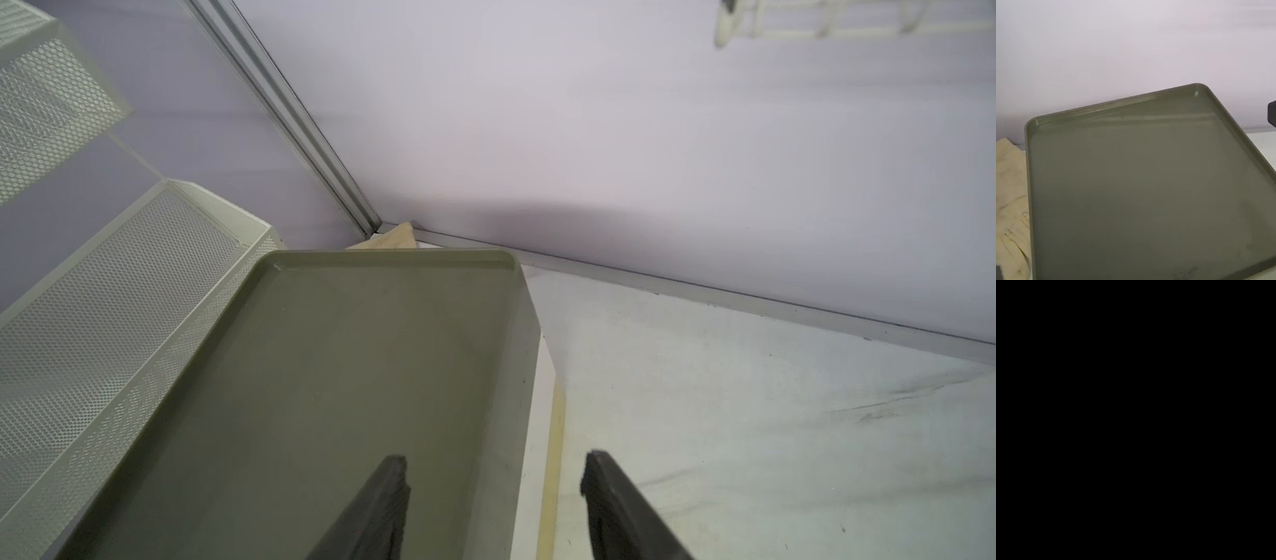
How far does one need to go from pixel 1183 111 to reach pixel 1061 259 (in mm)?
176

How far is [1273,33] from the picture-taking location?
1.639ft

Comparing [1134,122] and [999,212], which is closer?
[1134,122]

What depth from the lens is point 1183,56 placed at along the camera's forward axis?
51.7 cm

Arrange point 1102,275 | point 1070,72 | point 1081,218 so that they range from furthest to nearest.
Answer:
1. point 1070,72
2. point 1081,218
3. point 1102,275

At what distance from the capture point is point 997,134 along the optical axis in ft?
1.99

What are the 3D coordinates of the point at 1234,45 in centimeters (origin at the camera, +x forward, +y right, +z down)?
(50.9, 17.1, -15.5)

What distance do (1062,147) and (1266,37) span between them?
0.40m

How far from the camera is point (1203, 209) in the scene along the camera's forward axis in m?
0.25

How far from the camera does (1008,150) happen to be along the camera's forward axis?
57.6 centimetres

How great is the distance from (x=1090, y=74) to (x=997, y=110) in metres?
0.18

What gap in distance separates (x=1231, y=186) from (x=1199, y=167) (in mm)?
31

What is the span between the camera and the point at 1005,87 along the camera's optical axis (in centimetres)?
53.9

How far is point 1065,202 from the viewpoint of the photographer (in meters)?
0.26

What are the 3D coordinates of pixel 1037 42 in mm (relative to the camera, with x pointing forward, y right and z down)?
(486, -154, -147)

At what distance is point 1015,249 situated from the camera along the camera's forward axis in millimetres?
451

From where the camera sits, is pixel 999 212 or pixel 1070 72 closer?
pixel 999 212

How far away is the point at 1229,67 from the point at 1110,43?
0.22 metres

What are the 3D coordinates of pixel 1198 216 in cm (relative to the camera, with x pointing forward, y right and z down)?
(24.2, 4.9, 5.4)

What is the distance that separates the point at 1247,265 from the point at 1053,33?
0.41 meters

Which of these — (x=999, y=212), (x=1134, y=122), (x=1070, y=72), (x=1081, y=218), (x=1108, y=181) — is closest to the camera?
(x=1081, y=218)

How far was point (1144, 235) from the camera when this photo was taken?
23.4 centimetres
